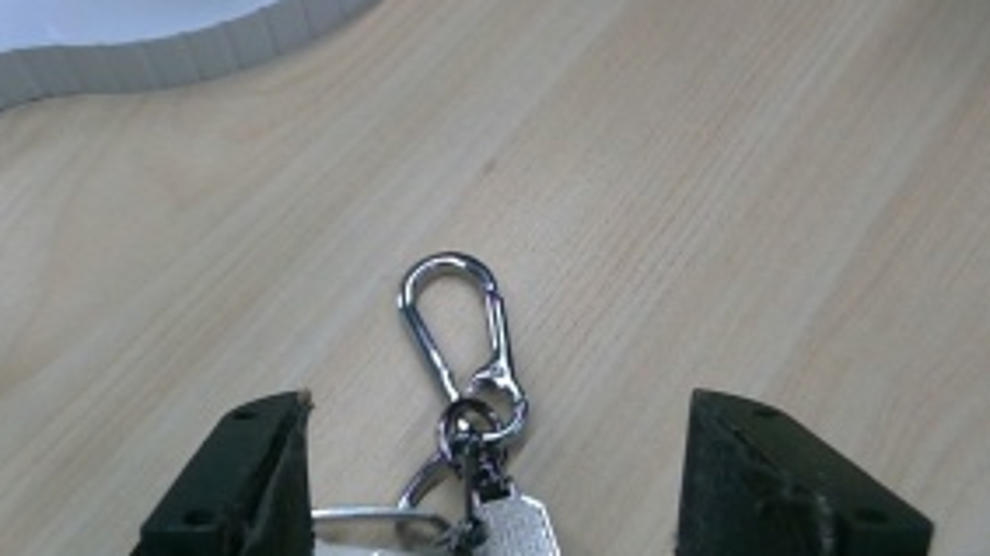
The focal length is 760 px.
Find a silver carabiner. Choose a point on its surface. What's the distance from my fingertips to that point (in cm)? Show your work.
Where the fingertips would meet: at (502, 442), depth ≈ 11.4 cm
Silver carabiner: at (495, 379), depth ≈ 15.9 cm
Forward = object depth - fingertip depth = 15.9 - 11.4 = 4.5 cm
Right of the fingertips ≈ 0.2 cm
Down from the fingertips ≈ -1.0 cm
Straight-line distance = √(forward² + right² + down²) = √(4.5² + 0.2² + (-1.0)²) = 4.6 cm
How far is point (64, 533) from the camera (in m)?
0.15
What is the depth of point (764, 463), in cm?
8.2
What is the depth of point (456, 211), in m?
0.18
